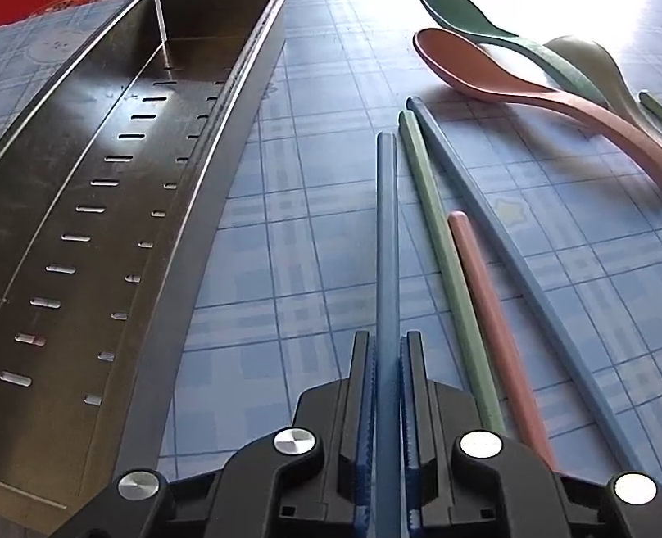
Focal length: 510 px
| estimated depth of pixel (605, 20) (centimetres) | 30.9 |
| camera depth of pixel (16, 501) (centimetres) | 8.4 |
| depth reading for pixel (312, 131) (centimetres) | 22.1 |
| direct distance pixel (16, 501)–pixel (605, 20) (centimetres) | 42.8 |
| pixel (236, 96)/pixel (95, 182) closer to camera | pixel (236, 96) |
